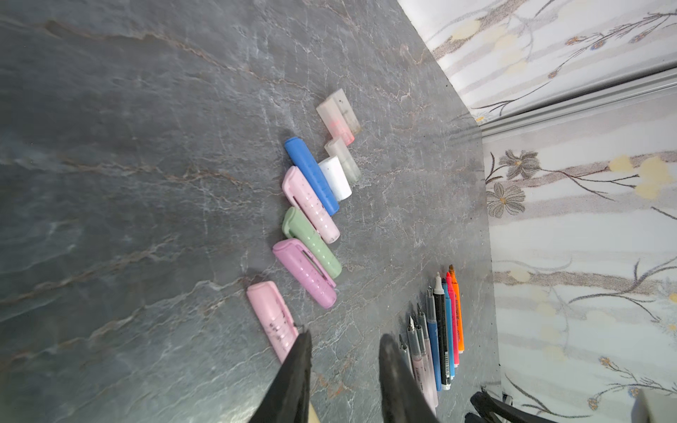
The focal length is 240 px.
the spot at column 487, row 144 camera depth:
74 centimetres.
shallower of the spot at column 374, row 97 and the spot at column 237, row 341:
The spot at column 237, row 341.
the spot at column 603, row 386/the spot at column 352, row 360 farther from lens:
The spot at column 603, row 386.
